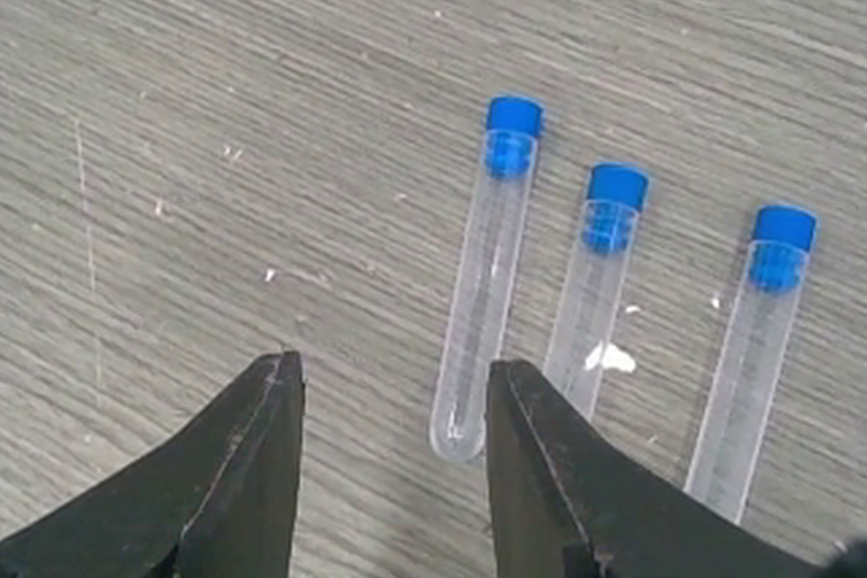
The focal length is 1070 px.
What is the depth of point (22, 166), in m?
0.275
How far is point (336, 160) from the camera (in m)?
0.262
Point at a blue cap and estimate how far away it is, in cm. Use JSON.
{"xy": [514, 120], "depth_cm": 24.9}
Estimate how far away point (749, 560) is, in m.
0.078
